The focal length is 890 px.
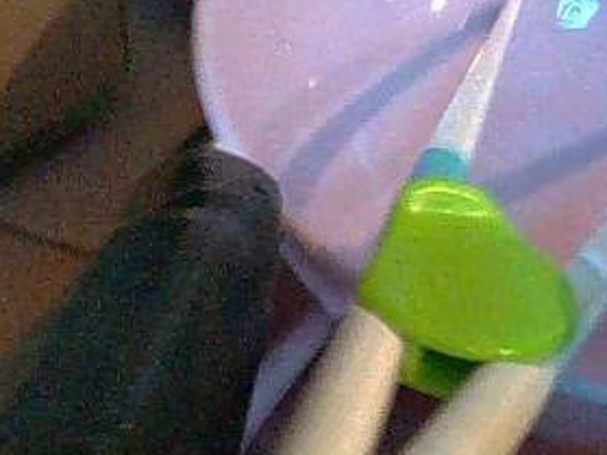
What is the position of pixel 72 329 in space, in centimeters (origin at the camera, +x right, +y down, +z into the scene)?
(-1.7, 0.8, 7.2)

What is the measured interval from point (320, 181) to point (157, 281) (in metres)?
0.089

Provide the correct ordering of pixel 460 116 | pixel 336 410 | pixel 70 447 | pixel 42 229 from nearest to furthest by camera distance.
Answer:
pixel 70 447 → pixel 336 410 → pixel 460 116 → pixel 42 229

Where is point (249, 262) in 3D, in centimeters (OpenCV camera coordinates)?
(-0.5, 0.3, 8.7)

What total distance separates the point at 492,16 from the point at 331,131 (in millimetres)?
50

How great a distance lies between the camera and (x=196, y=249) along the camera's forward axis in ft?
0.267

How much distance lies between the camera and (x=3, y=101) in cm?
19.0

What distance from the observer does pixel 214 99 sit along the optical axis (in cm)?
12.8

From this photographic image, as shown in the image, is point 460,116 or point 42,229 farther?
point 42,229

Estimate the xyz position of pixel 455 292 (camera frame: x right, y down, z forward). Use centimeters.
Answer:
(1.8, 0.8, 10.1)

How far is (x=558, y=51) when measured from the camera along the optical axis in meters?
0.188

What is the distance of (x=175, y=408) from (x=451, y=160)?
6.4 centimetres

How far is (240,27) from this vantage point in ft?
0.471

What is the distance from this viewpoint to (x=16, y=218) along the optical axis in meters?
0.191

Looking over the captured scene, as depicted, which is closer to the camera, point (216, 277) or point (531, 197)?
point (216, 277)

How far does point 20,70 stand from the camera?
19.1cm

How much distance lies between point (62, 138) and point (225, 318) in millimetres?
142

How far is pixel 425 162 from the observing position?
120 mm

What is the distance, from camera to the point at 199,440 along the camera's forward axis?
0.242 ft

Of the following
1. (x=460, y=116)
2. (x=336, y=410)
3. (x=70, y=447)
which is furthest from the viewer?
(x=460, y=116)
